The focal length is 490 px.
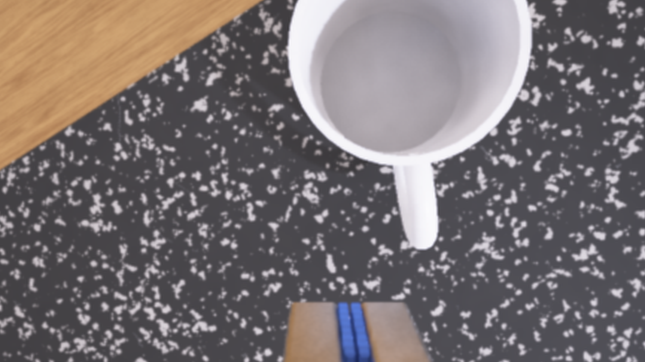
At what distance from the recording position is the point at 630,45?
24.7 cm

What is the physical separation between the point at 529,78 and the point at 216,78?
159mm

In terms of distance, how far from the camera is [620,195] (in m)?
0.252

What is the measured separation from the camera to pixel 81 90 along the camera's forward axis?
102.0cm

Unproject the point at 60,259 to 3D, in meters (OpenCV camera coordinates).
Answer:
(-0.153, 0.046, 0.278)

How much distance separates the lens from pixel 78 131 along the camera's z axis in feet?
0.891

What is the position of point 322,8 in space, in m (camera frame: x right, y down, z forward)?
(0.000, -0.064, 0.187)

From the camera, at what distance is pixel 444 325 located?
26.3 cm

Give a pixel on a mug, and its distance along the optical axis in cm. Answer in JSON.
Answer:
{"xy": [410, 55], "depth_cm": 25.1}

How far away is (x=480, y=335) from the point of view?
0.262 meters

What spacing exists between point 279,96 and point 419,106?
0.237 feet

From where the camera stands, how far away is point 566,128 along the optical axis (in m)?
0.252

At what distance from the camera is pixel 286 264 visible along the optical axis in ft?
0.878
